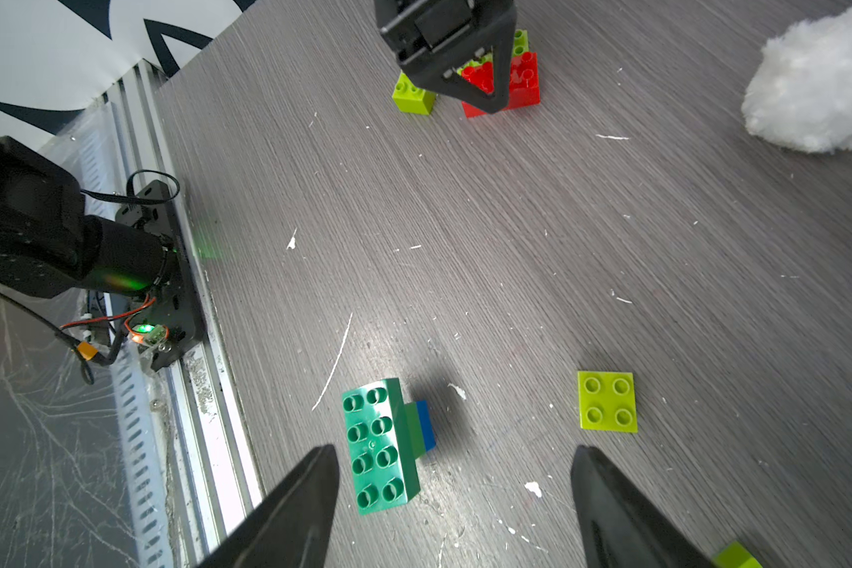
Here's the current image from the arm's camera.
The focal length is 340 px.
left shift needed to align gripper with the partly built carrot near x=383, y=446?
yes
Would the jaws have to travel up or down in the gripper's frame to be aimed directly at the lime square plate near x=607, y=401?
down
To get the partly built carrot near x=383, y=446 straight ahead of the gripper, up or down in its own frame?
down
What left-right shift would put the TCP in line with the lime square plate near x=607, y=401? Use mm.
86 mm right
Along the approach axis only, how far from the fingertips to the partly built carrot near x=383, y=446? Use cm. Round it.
7 cm
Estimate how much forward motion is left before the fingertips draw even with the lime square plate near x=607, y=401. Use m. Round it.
0.09 m
